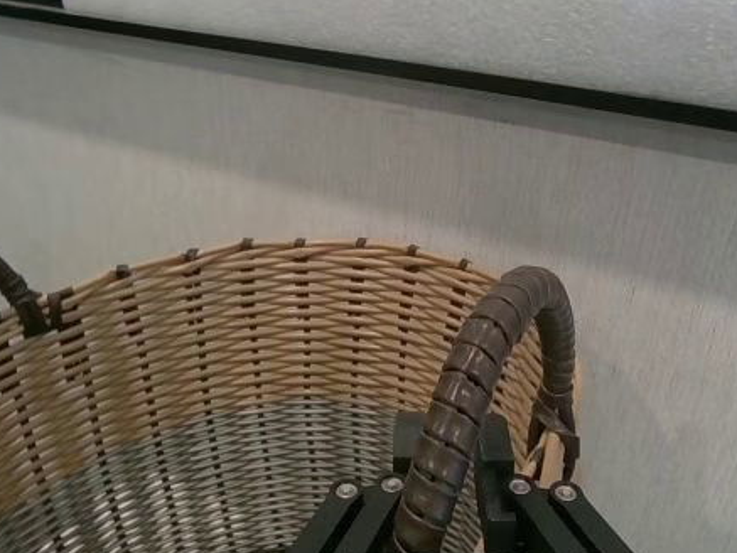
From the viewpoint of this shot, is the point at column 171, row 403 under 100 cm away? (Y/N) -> Y
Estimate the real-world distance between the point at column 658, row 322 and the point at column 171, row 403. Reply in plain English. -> Taking depth into account, the point at column 658, row 322 and the point at column 171, row 403 are 33.5 cm apart.
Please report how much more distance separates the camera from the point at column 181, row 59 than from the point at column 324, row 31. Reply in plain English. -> The range offset of the point at column 181, row 59 beyond the point at column 324, row 31 is 11.7 cm.
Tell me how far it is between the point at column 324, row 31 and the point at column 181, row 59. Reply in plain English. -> distance from the point at column 324, row 31 to the point at column 181, row 59 is roughly 17.7 cm
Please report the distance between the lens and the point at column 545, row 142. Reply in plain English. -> Looking through the camera, the point at column 545, row 142 is about 43.9 cm away.
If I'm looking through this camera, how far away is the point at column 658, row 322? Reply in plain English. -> Judging by eye, the point at column 658, row 322 is 45.5 cm from the camera.
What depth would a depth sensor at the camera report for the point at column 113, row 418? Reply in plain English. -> The picture puts the point at column 113, row 418 at a depth of 42.2 cm.
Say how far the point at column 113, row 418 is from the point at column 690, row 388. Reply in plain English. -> The distance separating the point at column 113, row 418 and the point at column 690, row 388 is roughly 39.0 cm.
